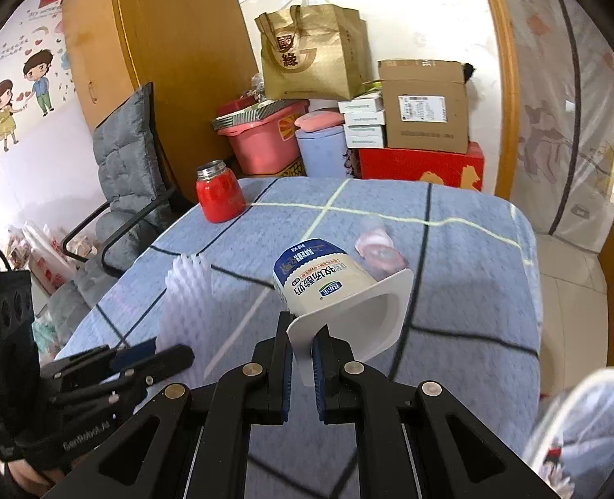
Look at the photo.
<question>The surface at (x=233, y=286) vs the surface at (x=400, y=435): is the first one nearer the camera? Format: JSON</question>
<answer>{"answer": false}</answer>
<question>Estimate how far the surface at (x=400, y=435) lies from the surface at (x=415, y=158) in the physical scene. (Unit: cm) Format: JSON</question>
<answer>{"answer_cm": 74.4}</answer>
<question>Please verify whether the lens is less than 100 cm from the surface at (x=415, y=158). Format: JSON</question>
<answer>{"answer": true}</answer>
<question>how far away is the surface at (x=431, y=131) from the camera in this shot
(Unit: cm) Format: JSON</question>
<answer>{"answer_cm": 58.5}</answer>
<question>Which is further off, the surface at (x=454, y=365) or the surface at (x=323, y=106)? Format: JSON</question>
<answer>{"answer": "surface at (x=323, y=106)"}</answer>
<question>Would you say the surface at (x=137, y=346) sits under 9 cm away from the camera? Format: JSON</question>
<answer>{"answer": false}</answer>
